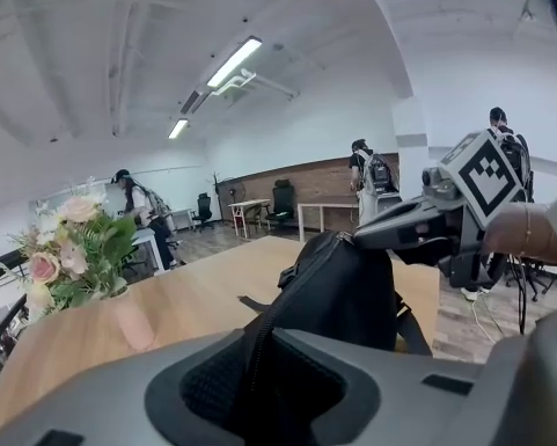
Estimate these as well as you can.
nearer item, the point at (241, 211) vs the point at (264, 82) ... The point at (264, 82).
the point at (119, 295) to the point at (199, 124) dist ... 5.4 meters.
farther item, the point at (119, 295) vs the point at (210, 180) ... The point at (210, 180).
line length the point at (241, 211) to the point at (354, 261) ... 3.6 meters.
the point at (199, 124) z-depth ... 4.3 meters.
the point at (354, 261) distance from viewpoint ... 0.2 meters.
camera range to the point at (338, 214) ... 3.1 meters.
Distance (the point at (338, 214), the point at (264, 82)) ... 2.6 meters.
